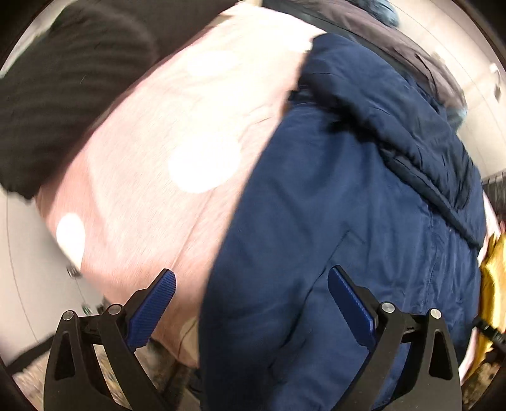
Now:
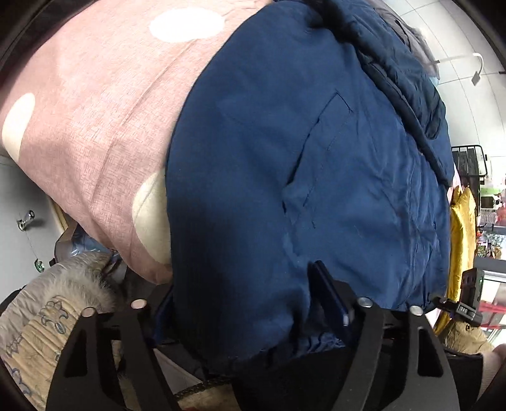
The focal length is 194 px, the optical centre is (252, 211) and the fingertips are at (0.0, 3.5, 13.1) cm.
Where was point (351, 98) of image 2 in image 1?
[364, 226]
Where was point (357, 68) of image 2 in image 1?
[376, 175]
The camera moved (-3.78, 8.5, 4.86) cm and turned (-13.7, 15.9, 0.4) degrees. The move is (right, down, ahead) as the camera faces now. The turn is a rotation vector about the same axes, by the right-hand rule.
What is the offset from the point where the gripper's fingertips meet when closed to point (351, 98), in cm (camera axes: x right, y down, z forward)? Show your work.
Same point in image 1: (364, 226)
Lens distortion: too large to triangulate
Estimated depth ≈ 15.9 cm
Right of the camera ≈ 10.5 cm
Down from the camera ≈ -12.0 cm
Offset = (right, down, depth) - fingertips = (10.5, -12.0, 15.9) - (0.0, 3.5, 13.1) = (10.5, -15.5, 2.8) cm
Between the fingers? no
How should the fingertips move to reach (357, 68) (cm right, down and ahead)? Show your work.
Same point in image 1: (376, 175)
Lens distortion: too large to triangulate
Estimated depth ≈ 17.0 cm
Right of the camera ≈ 13.6 cm
Down from the camera ≈ -18.6 cm
Offset = (right, down, depth) - fingertips = (13.6, -18.6, 17.0) - (0.0, 3.5, 13.1) = (13.6, -22.1, 3.9) cm
Between the fingers? no
